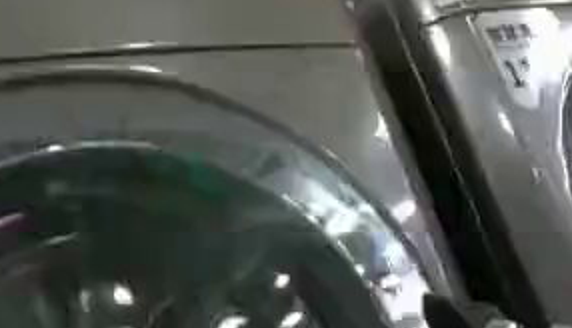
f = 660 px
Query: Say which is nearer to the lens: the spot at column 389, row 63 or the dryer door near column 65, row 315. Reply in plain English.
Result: It's the dryer door near column 65, row 315.
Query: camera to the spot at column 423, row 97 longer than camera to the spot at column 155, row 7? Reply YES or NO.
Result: YES
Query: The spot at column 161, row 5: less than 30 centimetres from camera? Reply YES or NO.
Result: NO
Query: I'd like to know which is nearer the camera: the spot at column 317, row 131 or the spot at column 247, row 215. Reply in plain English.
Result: The spot at column 247, row 215 is nearer.
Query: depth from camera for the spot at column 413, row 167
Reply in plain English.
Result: Depth: 65.8 centimetres.
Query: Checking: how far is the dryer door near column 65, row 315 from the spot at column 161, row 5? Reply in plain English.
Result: roughly 28.7 centimetres
